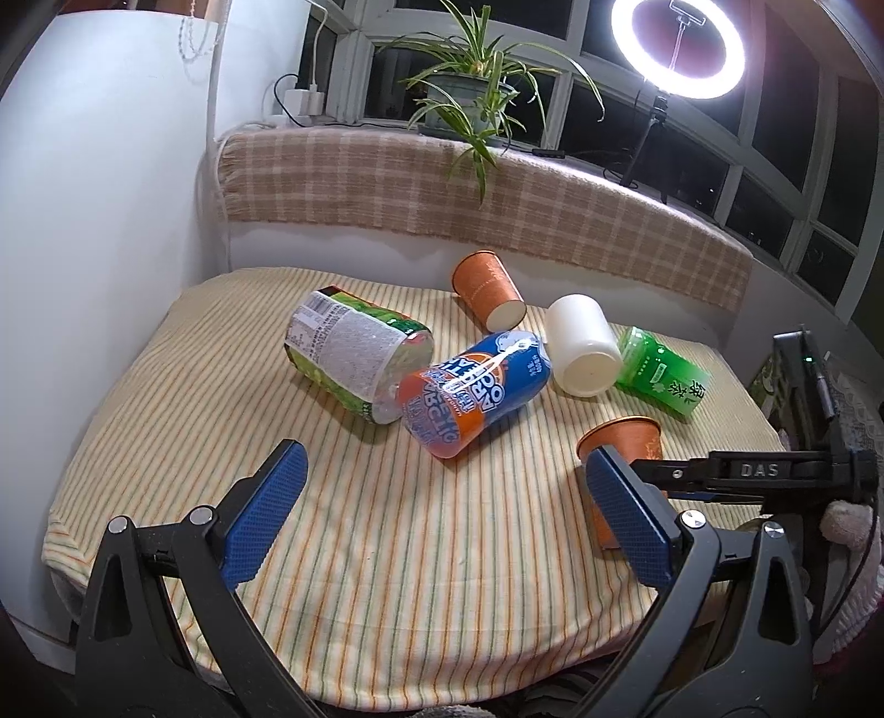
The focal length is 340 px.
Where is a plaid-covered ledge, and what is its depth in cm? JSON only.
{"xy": [497, 199], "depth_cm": 41.5}
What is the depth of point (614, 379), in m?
0.31
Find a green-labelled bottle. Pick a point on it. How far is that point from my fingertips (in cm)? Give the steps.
Where the fingertips would meet: at (442, 438), depth ≈ 13.1 cm
Green-labelled bottle: at (353, 354), depth ≈ 22.2 cm
Ahead = object depth − fingertip depth = 22.2 − 13.1 = 9.1 cm
Right of the fingertips ≈ -5.9 cm
Down from the fingertips ≈ -3.2 cm
Total distance = √(ahead² + right² + down²) = √(9.1² + (-5.9)² + (-3.2)²) = 11.3 cm
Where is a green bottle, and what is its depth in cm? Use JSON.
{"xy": [660, 373], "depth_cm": 31.2}
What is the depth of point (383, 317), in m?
0.23
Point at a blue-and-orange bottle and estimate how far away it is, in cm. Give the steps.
Location: (475, 395)
Edge pixels: (458, 355), (493, 423)
Apparent size = √((493 − 458)² + (423 − 355)²) = 76 px
Actual size ≈ 5.5 cm
Depth = focal length × actual size ÷ apparent size = 340 × 5.5 ÷ 76 = 24.6 cm
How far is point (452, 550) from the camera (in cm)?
18.9
